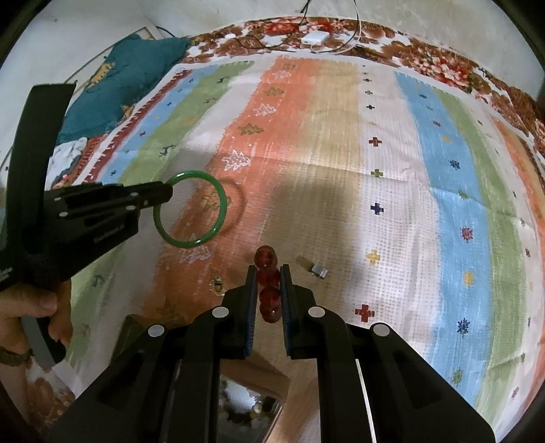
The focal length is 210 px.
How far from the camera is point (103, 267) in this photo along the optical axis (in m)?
0.227

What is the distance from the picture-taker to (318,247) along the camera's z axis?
211mm

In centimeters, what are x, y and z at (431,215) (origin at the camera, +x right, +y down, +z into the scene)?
(19.4, -0.9, 20.1)

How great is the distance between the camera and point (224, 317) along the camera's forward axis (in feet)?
0.238

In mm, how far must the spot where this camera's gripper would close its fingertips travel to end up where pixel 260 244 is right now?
94

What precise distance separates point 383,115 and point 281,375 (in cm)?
40.4

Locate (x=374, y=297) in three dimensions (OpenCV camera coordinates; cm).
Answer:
(10.0, 7.2, 17.7)

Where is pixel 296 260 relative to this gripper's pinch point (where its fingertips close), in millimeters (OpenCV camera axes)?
(24, 1, 78)

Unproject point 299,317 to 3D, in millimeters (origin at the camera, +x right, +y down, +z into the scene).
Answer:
(11, 38, 77)

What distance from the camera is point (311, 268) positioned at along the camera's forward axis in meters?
0.201

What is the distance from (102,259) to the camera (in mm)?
234

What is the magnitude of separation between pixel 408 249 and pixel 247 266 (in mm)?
175

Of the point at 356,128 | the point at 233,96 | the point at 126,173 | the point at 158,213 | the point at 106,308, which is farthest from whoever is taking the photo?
the point at 233,96

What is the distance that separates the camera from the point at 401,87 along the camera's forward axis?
0.341 m

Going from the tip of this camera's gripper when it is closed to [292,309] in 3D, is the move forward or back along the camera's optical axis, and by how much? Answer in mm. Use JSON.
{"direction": "back", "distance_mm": 48}

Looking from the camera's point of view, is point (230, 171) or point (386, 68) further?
point (386, 68)

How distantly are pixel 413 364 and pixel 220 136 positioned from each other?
1.157 ft

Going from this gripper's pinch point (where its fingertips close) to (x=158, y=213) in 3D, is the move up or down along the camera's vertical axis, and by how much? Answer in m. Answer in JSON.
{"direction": "up", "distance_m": 0.046}

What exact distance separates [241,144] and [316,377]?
31.0 cm

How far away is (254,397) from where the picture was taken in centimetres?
14.6

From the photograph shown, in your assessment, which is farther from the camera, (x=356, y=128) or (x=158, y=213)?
(x=356, y=128)

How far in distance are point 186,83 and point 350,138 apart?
19.42 inches

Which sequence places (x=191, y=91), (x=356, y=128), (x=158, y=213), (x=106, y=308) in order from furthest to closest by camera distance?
(x=191, y=91), (x=356, y=128), (x=106, y=308), (x=158, y=213)

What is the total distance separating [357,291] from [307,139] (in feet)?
0.704

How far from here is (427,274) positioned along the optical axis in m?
0.173

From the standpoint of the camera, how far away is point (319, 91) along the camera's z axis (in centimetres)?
34.8
